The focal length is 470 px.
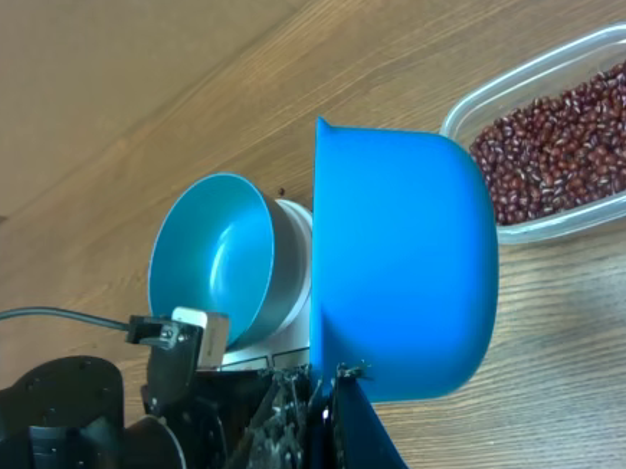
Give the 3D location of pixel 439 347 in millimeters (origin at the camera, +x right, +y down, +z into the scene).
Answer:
(25, 22, 91)

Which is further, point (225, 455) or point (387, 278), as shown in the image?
point (225, 455)

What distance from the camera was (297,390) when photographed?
81 millimetres

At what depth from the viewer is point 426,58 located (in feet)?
1.46

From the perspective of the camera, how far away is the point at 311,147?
512 mm

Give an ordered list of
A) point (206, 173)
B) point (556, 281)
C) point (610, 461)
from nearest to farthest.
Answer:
1. point (610, 461)
2. point (556, 281)
3. point (206, 173)

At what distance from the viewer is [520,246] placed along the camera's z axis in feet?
1.16

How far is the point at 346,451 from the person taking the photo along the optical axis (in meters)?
0.06

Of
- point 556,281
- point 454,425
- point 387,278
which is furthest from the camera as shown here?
point 454,425

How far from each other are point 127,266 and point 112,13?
33.6cm

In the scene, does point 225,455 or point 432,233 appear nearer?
point 432,233

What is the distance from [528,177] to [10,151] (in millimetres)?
818

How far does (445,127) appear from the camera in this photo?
33.5 cm

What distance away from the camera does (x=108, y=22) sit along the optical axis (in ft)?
1.88

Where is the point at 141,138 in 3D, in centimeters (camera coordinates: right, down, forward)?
(-26.9, -15.1, 74.0)

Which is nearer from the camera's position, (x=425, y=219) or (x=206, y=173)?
(x=425, y=219)

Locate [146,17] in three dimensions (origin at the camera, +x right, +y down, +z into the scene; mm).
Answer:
(-205, -267, 572)

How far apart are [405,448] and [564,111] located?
28.2 centimetres

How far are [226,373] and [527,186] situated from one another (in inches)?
10.77

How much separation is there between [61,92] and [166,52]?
0.18m

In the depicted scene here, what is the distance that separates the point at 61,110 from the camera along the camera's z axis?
711 millimetres

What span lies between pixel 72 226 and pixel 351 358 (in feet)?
2.75

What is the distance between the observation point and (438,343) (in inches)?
3.58
